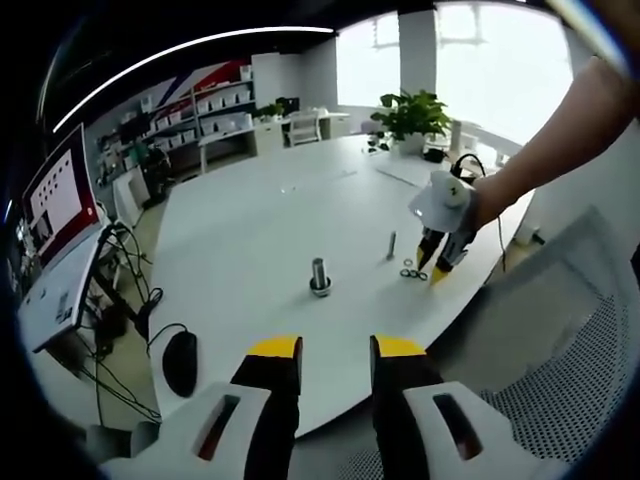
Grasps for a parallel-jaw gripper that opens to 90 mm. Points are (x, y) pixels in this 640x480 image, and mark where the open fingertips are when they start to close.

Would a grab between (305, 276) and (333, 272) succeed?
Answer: Yes

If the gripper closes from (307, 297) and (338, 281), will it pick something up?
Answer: No

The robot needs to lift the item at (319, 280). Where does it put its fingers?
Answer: [[307, 278], [332, 275]]

